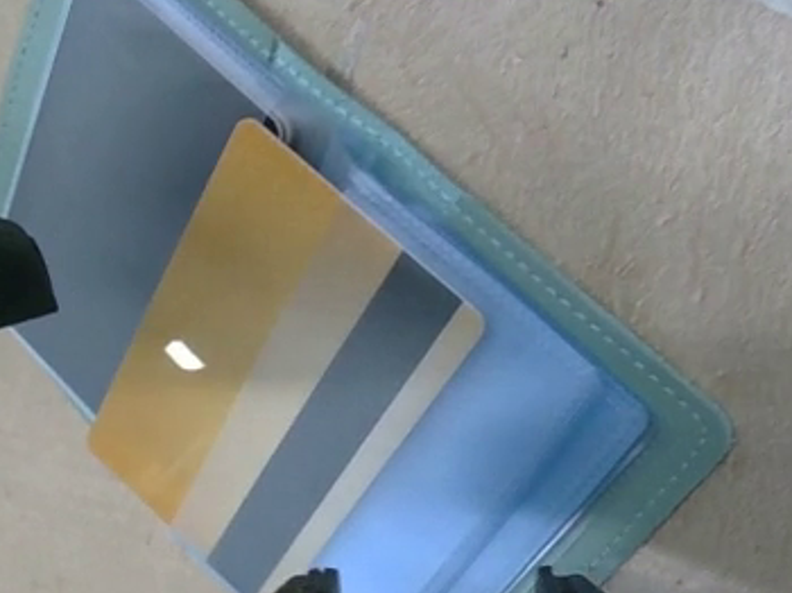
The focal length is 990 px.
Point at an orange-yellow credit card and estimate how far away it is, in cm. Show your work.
Position in the image: (304, 340)
Opposite edges: (158, 288), (385, 461)
Size in pixels = √((385 - 158)² + (461 - 288)²) = 285 px
Physical size ≈ 5.5 cm
Distance from the camera = focal length × physical size / size in pixels = 990 × 5.5 / 285 = 19.1 cm
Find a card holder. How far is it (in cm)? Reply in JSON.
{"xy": [564, 442], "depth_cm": 16.1}
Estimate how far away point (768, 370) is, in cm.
14.5
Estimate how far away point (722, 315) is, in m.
0.146
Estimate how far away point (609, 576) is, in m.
0.166
